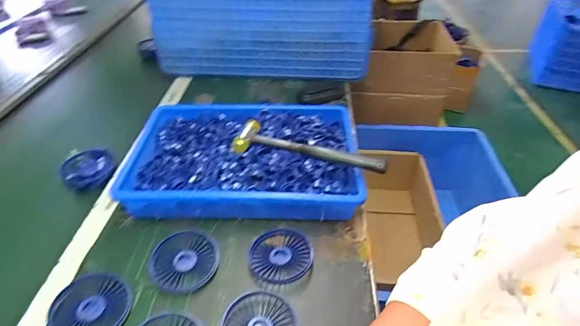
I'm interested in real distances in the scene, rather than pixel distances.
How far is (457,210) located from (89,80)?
1390mm

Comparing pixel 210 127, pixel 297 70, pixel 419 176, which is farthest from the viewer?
pixel 419 176

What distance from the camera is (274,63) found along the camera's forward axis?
2.685 ft

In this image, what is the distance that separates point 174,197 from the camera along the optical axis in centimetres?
47.8

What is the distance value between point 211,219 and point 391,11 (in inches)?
76.35

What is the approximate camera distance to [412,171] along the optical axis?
99.7cm

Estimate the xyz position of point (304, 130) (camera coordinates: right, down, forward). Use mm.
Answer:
(25, -54, 565)

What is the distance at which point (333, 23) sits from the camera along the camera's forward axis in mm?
750

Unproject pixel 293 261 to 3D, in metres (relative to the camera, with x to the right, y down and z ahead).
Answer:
(0.005, 0.134, 0.462)

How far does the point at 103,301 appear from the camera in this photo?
417 mm

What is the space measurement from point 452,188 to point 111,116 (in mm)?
1298

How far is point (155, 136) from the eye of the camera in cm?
61.2

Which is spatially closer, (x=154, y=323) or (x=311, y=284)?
(x=154, y=323)

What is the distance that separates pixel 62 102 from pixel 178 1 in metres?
0.747

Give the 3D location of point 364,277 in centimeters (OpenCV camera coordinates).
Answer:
(10.0, 15.5, 45.9)

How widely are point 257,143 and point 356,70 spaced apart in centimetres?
39.8

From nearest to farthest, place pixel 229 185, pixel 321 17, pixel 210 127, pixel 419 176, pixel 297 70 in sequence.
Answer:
pixel 229 185 < pixel 210 127 < pixel 321 17 < pixel 297 70 < pixel 419 176

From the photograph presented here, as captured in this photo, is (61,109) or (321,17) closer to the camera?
(321,17)

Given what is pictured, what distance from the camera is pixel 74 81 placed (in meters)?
1.226

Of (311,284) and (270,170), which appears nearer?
(311,284)

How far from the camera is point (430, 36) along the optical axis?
3.820 feet

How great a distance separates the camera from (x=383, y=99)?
109.1 cm

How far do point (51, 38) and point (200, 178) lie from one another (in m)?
0.976
